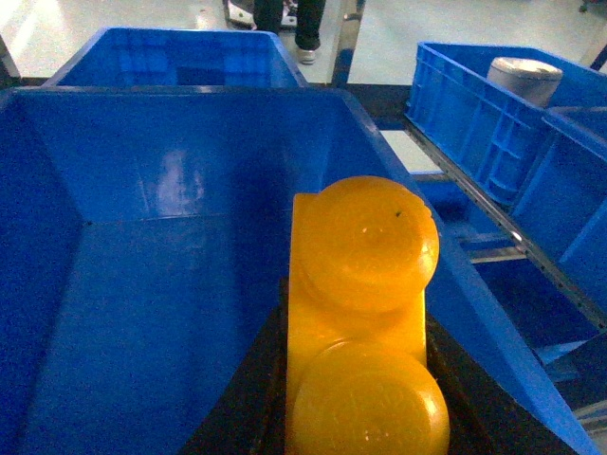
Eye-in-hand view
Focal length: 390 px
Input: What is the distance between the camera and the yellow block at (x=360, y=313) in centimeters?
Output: 7.5 cm
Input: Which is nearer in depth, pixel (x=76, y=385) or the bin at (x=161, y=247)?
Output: Pixel (x=76, y=385)
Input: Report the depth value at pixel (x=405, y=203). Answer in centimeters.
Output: 7.3 cm
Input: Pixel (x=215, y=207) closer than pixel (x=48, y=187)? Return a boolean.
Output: False
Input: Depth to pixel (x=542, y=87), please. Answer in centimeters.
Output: 77.0 cm
